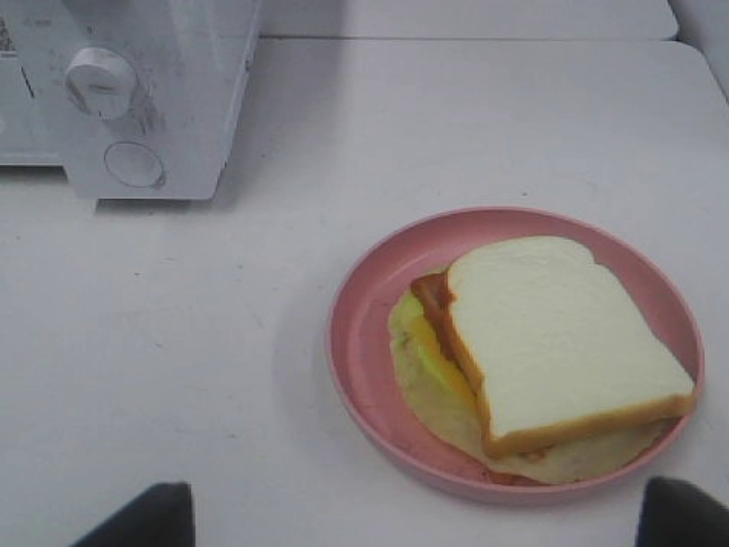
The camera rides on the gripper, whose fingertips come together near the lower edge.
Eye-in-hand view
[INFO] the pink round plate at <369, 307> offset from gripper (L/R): left by 0.021 m
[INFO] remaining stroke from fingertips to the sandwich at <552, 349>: 0.263 m
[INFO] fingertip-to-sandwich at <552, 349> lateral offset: right by 0.077 m
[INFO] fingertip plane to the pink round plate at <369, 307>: 0.342 m
